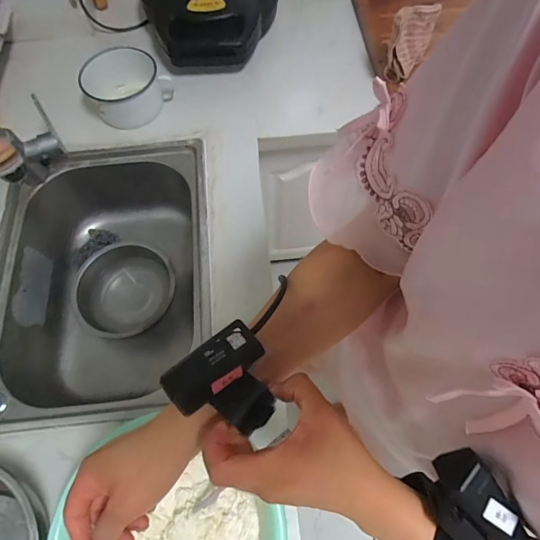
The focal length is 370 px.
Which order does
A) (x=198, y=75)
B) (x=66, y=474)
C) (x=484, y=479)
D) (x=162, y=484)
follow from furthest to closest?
(x=198, y=75)
(x=66, y=474)
(x=162, y=484)
(x=484, y=479)

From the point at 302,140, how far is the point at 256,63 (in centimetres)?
22.8

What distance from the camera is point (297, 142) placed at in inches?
31.34

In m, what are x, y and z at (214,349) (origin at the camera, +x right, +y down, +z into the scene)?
(-0.038, 0.054, 0.254)

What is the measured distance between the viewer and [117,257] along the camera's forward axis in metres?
0.825

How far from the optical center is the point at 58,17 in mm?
865

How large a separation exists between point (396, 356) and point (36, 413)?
0.537 m

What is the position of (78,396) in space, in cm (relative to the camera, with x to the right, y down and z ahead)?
(-36.7, 24.2, 71.5)

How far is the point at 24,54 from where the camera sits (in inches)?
35.51

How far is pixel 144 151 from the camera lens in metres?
0.760

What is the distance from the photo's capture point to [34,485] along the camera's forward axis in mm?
517

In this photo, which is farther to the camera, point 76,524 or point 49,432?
point 49,432

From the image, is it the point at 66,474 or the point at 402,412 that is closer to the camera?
the point at 402,412

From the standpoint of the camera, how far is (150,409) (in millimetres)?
555

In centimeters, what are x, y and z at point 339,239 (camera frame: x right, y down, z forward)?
(5.7, -2.5, 30.7)

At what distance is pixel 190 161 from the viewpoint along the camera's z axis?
0.757m

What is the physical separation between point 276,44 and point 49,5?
20.39 inches

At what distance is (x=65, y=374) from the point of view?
72.8cm

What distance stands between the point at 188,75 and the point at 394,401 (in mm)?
828

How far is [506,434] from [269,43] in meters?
0.887

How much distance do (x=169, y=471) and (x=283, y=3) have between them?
3.307ft

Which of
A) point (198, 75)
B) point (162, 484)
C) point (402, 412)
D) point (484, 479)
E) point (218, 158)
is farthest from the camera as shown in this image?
point (198, 75)

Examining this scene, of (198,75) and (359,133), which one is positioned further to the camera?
(198,75)
